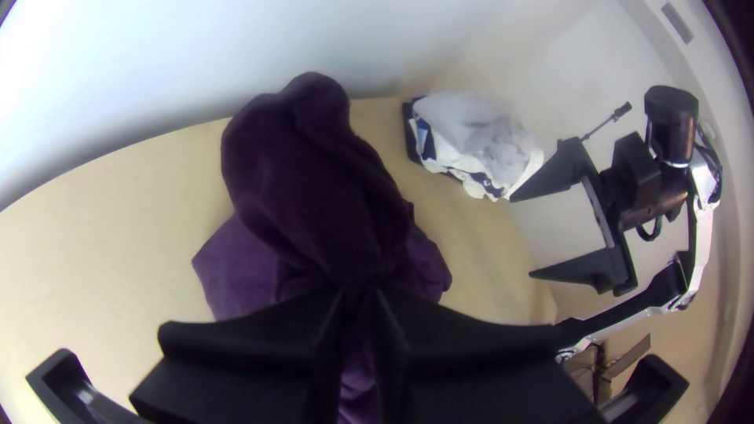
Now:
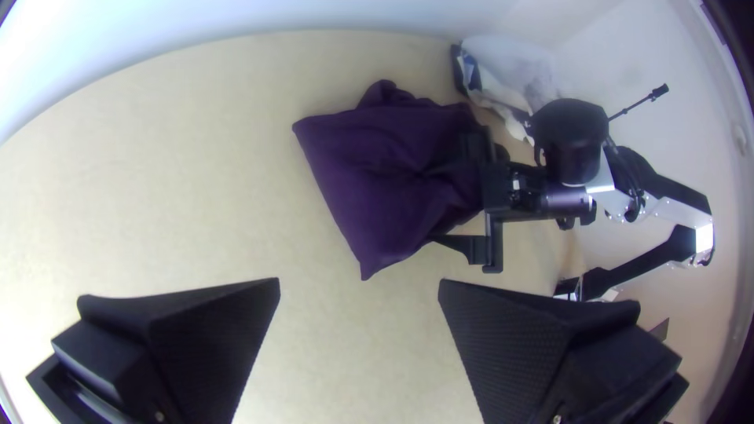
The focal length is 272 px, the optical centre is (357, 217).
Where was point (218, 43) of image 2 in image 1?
[150, 141]
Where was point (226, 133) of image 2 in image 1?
[165, 260]
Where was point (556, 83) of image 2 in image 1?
[516, 139]
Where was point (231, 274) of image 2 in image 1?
hidden
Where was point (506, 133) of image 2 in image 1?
[463, 194]
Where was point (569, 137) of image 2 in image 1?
moved
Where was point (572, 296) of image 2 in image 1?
hidden
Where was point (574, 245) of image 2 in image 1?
[542, 290]
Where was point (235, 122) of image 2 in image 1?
[172, 247]
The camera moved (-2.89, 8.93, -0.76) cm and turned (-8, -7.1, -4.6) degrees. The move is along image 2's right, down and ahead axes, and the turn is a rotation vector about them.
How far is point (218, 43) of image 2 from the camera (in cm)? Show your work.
Match in image 1: (150, 141)
Lens distortion: too large to triangulate
Depth ≈ 28.9 cm
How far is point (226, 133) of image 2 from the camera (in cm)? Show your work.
Match in image 1: (165, 260)
Lens distortion: too large to triangulate
Depth ≈ 26.4 cm
